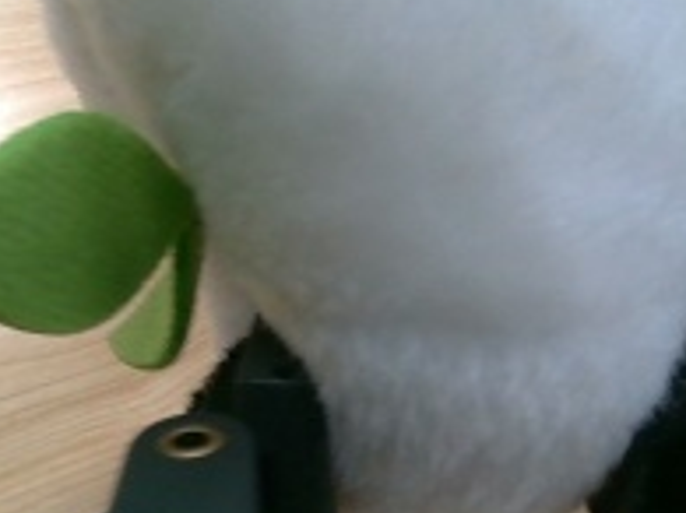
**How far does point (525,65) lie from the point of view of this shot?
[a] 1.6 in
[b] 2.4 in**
b

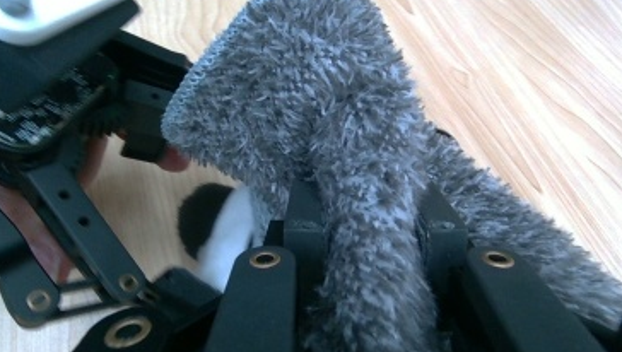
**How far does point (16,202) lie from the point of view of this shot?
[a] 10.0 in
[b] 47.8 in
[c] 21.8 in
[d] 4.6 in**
d

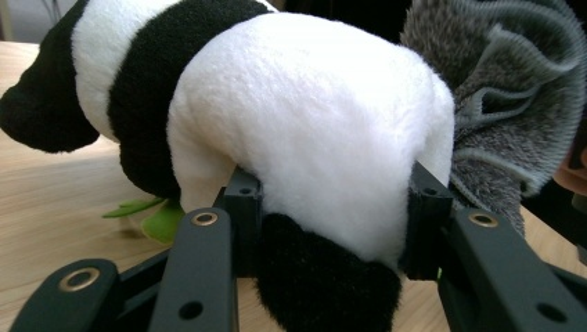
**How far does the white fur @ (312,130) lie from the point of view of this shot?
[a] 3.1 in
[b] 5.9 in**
a

